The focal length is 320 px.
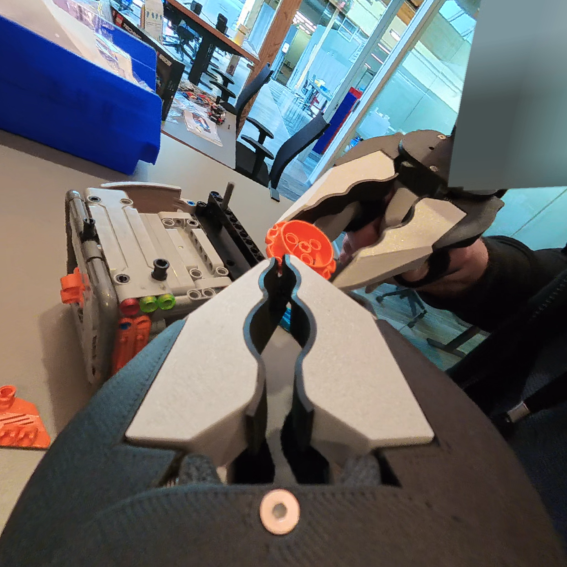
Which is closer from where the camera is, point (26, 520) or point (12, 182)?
point (26, 520)

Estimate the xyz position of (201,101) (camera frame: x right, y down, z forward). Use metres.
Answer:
(-0.540, -1.189, 2.105)

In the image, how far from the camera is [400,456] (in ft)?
0.20

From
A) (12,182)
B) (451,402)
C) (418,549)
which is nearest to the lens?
(418,549)

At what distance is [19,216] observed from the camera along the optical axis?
0.26 meters

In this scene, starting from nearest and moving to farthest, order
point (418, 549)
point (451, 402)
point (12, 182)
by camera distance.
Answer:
point (418, 549)
point (451, 402)
point (12, 182)

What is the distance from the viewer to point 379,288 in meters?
3.22

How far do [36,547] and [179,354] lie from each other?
4.3cm

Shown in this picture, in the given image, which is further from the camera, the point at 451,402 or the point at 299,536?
the point at 451,402

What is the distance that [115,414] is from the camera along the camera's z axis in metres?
0.07

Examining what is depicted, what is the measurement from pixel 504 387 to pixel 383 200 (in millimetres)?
201

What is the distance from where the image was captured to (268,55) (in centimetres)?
337.5

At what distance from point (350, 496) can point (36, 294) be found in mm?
251

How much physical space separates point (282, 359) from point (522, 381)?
20.2 cm

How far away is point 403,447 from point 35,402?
0.658ft

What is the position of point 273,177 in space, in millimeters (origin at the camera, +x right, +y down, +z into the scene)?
(-71, -744, 2248)

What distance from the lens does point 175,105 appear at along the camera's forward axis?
1.74 metres

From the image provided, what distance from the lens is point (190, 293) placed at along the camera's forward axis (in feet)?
0.51

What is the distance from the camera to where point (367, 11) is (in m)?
4.93

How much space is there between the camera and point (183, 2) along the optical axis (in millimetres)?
2174

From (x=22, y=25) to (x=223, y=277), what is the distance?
1.011 feet

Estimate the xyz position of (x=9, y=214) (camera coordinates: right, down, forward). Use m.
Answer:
(-0.221, -0.056, 0.256)
